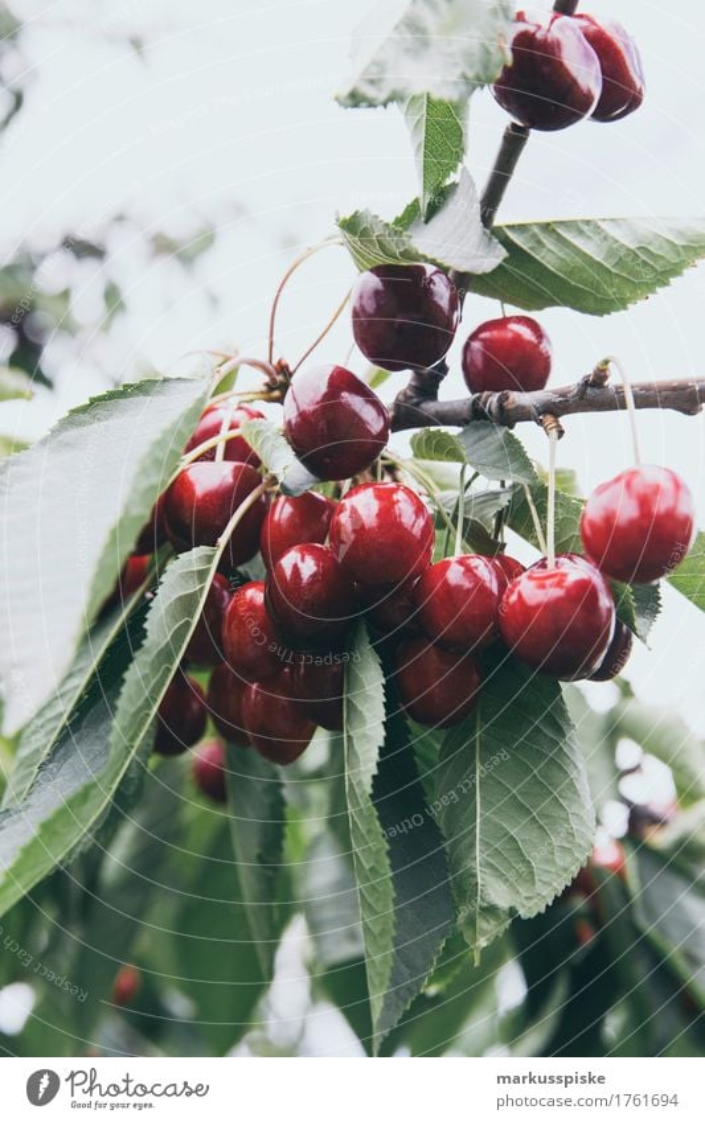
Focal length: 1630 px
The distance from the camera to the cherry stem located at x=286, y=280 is 36.4 centimetres.
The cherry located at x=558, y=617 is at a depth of 30.6 centimetres.
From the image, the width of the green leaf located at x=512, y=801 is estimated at 3.1 centimetres.
